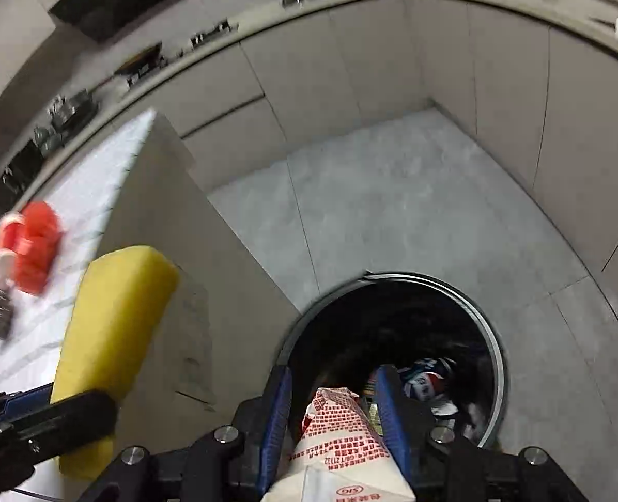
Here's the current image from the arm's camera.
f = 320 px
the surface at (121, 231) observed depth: 29.7 cm.
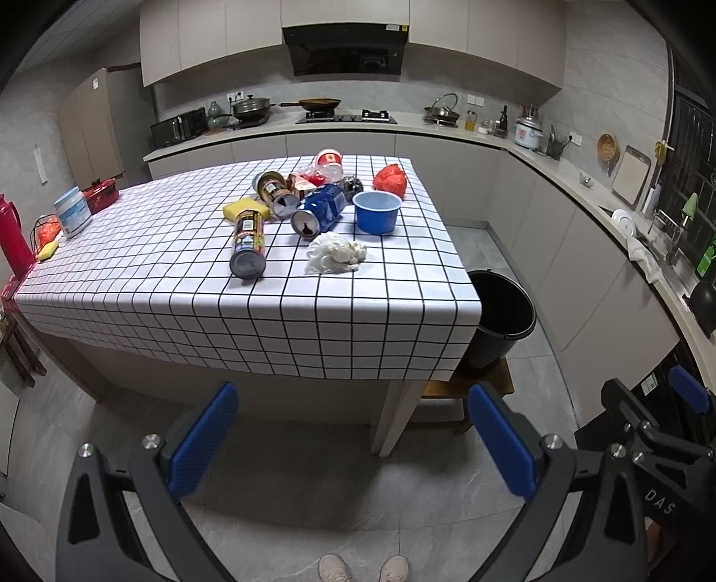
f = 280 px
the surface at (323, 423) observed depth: 104.0 cm.
